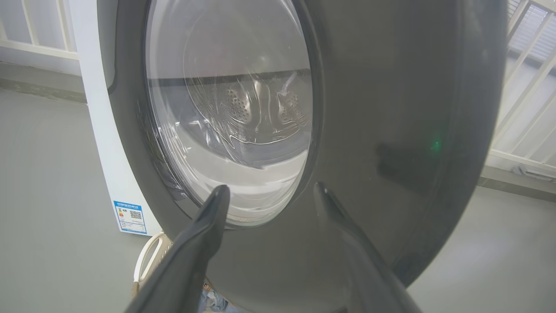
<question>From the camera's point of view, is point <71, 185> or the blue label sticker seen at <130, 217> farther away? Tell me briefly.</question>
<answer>Point <71, 185> is the farther one.</answer>
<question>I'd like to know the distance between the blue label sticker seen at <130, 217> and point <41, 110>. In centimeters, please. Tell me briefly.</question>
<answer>Just about 98.5 cm.</answer>
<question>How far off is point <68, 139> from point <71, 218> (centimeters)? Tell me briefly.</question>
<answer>Straight line: 47.2 cm.</answer>
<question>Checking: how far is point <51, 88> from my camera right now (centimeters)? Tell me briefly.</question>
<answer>It's 100.6 cm away.</answer>
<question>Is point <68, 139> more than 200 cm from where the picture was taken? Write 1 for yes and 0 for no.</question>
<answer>0</answer>
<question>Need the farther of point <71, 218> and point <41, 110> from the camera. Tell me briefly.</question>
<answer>Point <41, 110>, it's more distant.</answer>
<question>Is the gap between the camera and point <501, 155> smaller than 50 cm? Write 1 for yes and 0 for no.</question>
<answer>0</answer>
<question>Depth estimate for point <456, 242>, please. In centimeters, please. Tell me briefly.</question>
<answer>Maybe 79.4 cm.</answer>
